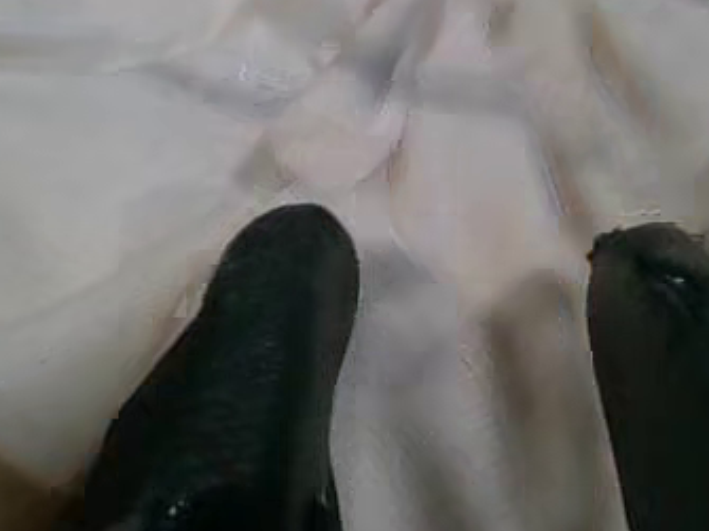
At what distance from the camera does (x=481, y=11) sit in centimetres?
17.1

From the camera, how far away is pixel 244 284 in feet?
0.258

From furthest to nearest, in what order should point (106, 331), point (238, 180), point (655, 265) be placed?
point (238, 180) > point (106, 331) > point (655, 265)

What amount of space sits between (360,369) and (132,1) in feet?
0.379

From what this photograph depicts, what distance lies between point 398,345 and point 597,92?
73 millimetres

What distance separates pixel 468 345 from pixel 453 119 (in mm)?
50

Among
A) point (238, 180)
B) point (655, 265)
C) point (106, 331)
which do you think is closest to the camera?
point (655, 265)

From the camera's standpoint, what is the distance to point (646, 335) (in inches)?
3.19

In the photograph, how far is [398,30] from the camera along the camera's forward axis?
0.170 metres

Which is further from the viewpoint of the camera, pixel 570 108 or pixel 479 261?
pixel 570 108

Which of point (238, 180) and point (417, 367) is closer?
point (417, 367)

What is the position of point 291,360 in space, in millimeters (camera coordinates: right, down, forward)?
(-5, 8, 70)

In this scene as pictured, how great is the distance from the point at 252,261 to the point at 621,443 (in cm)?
4.1

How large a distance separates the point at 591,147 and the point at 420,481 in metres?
0.075

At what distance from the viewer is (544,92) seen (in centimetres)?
15.8

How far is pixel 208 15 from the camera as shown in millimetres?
186

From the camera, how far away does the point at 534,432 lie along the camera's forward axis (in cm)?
10.9

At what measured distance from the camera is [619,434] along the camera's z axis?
0.294ft

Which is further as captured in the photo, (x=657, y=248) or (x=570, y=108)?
(x=570, y=108)

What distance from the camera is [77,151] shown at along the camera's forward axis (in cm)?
14.9

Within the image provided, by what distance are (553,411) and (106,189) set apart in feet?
0.255

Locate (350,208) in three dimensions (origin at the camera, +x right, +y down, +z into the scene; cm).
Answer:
(0.0, -0.9, 13.4)

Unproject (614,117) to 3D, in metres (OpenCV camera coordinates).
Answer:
(0.048, -0.027, 0.157)
